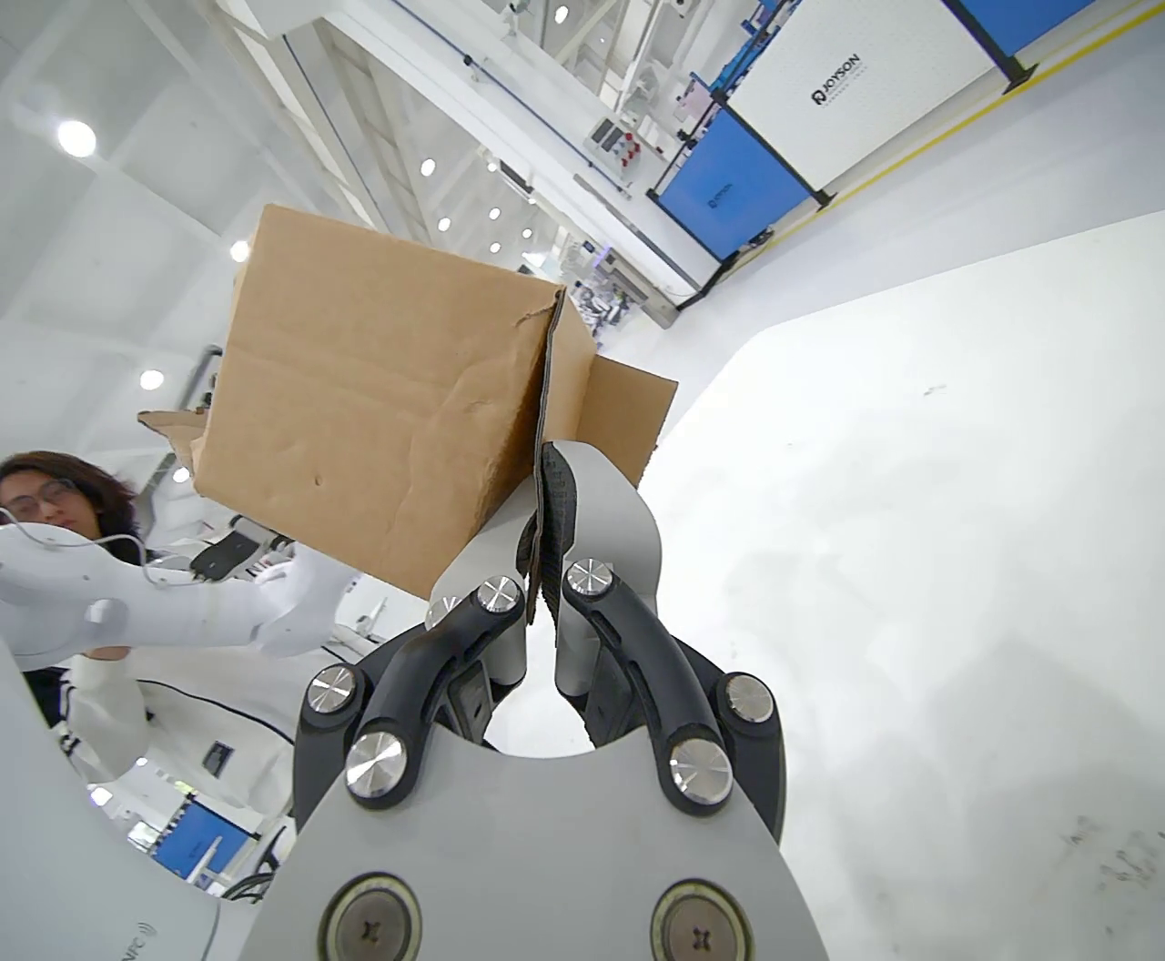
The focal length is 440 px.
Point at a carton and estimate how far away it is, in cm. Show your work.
Location: (394, 385)
Edges: (338, 558), (475, 262)
Size in pixels = √((475 − 338)² + (558 − 262)²) = 326 px
Real size ≈ 8.5 cm
Distance from the camera = focal length × real size ÷ size in pixels = 440 × 8.5 ÷ 326 = 11.5 cm
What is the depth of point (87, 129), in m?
2.52
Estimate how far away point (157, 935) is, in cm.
25.4
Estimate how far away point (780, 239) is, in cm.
344.8
